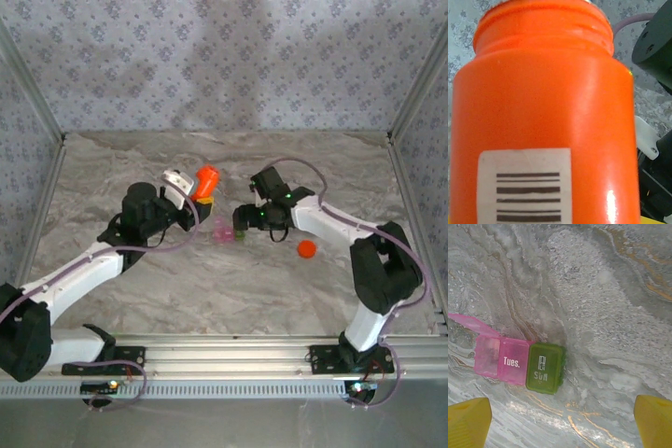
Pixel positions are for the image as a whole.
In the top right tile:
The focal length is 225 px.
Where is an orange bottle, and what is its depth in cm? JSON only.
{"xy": [543, 114], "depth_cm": 5.2}
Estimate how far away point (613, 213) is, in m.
0.053
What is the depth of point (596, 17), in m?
0.061
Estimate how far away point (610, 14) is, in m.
0.689
